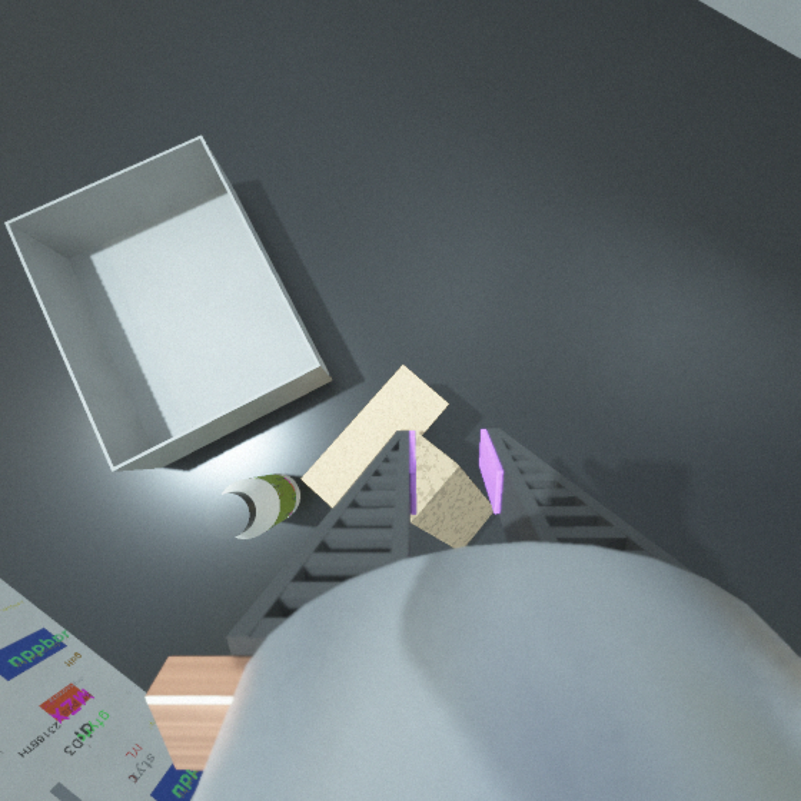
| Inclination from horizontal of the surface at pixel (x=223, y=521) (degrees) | 0° |
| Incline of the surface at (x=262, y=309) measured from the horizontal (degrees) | 0° |
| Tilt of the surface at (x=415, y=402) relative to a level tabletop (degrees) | 0° |
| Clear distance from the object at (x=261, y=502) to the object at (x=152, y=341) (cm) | 5.5 cm |
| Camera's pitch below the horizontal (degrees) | 82° |
